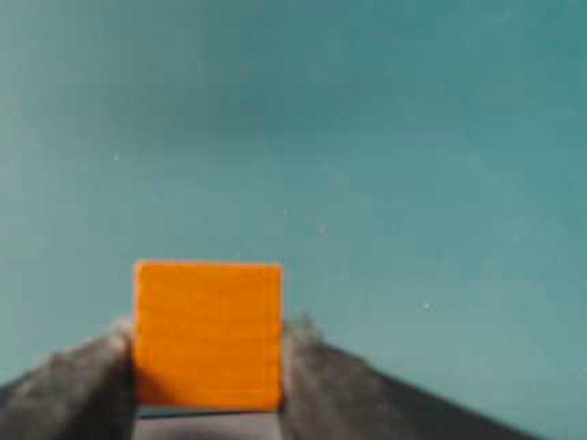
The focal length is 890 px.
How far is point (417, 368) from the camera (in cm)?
32.0
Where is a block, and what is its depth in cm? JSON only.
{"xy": [208, 336], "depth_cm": 14.9}
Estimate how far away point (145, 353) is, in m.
0.149
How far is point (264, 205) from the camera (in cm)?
31.9
